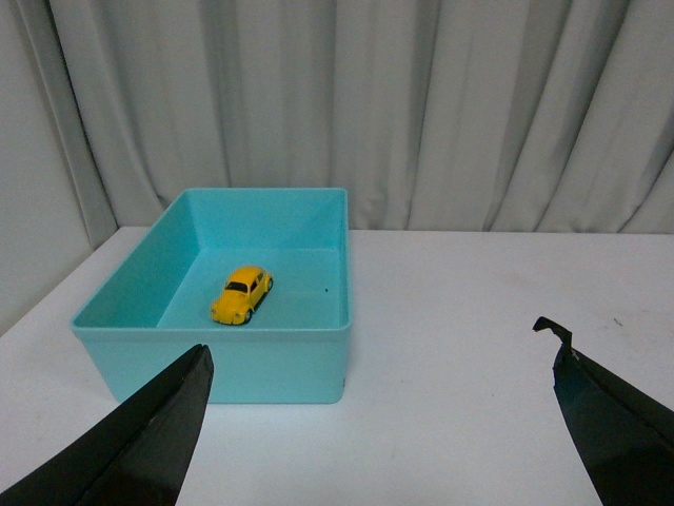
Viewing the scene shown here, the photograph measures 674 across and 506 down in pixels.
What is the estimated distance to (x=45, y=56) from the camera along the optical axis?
0.544 metres

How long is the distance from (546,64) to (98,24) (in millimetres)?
592

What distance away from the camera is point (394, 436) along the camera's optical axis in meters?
0.370

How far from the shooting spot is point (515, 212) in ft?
2.214

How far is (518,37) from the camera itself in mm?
537

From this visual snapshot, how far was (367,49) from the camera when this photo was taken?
546 mm

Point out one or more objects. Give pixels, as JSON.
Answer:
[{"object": "open turquoise plastic bin", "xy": [304, 361]}]

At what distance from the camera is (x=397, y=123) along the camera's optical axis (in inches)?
23.67

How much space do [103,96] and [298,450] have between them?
0.536 m

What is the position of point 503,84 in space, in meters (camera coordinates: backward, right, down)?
(-0.568, 0.228, -0.237)

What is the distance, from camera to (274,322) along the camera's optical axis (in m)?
0.497

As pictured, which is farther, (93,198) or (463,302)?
(93,198)

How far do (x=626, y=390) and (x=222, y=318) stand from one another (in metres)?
0.433

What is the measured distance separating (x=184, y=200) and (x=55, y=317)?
0.216 meters

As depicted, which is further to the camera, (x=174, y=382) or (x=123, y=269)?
(x=123, y=269)

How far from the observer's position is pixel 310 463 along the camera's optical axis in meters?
0.347

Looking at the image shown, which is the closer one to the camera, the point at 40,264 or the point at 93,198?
the point at 40,264

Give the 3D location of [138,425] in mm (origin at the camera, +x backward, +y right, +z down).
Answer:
(-72, -34, 29)
